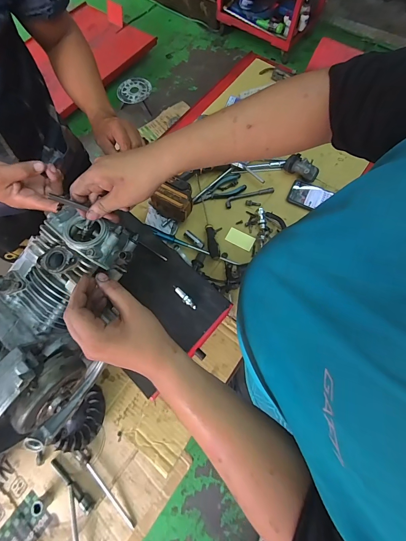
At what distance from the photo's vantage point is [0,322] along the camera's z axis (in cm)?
40.8

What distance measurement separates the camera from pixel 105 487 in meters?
0.662

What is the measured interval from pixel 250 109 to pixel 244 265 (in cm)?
47.8

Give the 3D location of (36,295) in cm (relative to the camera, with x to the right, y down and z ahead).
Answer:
(-23.6, 3.1, 41.0)

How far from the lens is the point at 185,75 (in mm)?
1807

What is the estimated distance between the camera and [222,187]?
83.7 cm

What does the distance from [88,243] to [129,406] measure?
1.483 feet

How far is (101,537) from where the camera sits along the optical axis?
0.645 metres

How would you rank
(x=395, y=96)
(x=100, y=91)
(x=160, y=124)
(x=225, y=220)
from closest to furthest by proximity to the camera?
1. (x=395, y=96)
2. (x=100, y=91)
3. (x=225, y=220)
4. (x=160, y=124)

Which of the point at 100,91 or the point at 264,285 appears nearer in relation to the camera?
the point at 264,285

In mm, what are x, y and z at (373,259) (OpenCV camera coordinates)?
(134, -12, 241)

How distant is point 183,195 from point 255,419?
522mm

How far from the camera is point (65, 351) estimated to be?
0.434 metres

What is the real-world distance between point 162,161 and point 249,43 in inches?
85.80

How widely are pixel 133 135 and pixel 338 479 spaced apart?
0.558 m

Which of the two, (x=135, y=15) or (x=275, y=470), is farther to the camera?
(x=135, y=15)

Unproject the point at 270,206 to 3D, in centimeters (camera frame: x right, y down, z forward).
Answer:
(19.0, -19.0, 82.7)

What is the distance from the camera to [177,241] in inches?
30.64

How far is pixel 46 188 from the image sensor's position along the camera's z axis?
458mm

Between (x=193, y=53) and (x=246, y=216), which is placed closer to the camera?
(x=246, y=216)

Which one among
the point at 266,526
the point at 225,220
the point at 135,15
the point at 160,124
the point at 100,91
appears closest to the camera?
the point at 266,526

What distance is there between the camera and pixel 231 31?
1.836 meters

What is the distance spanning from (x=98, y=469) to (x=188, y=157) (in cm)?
66.1
